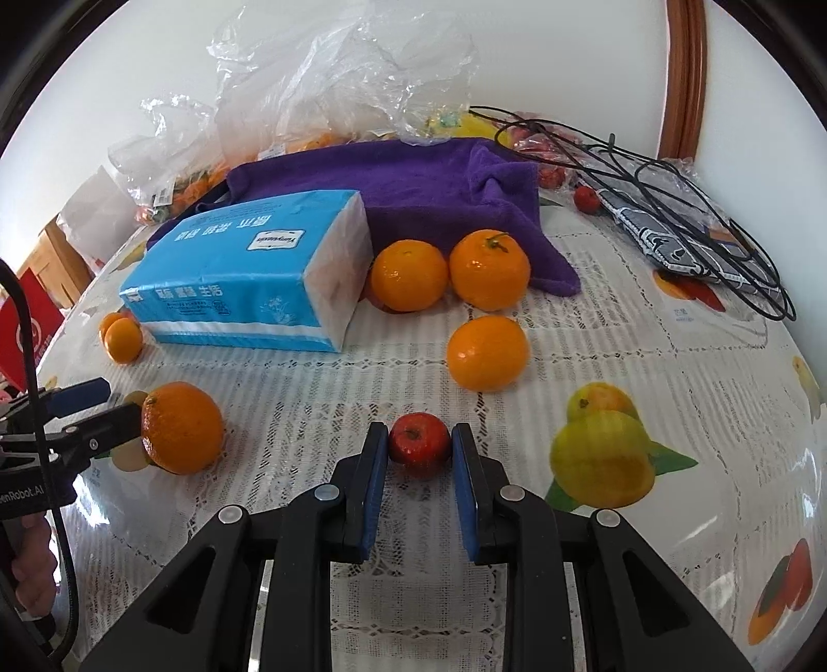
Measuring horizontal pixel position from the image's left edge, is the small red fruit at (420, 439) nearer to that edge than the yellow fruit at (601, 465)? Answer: yes
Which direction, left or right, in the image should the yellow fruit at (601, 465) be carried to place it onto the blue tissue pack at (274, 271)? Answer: left
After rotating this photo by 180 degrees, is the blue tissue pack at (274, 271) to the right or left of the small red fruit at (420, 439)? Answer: right
